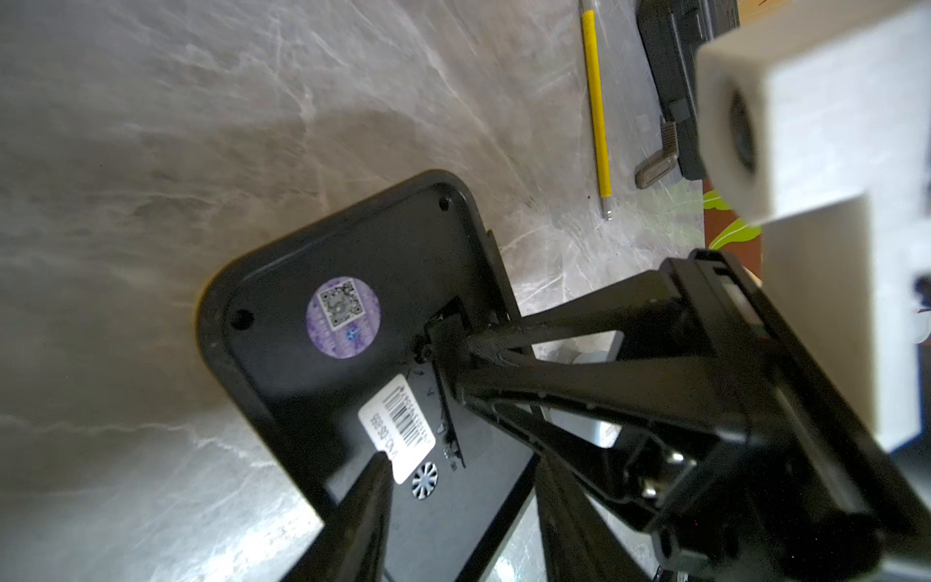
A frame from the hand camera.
| the white label seen at <393, 419> distance along gripper axis | 1.8 centimeters. |
| required lateral move for the white label seen at <393, 419> | Left. |
